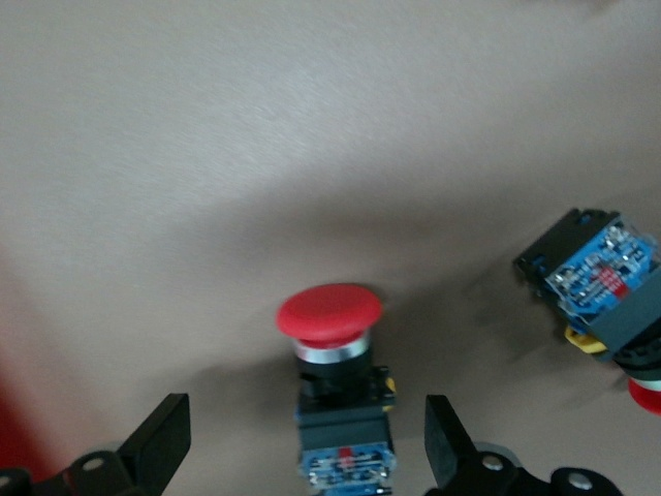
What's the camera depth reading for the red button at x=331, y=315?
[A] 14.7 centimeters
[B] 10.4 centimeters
A
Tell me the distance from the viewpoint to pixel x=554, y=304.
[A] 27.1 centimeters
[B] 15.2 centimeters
B
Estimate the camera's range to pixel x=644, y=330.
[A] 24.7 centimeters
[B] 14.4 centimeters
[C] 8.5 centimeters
B
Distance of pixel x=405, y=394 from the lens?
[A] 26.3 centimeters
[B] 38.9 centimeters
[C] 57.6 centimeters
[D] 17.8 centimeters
D
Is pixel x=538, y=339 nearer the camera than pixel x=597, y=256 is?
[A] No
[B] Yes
A
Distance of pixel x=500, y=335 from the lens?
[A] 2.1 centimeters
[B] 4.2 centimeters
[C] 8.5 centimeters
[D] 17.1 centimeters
D
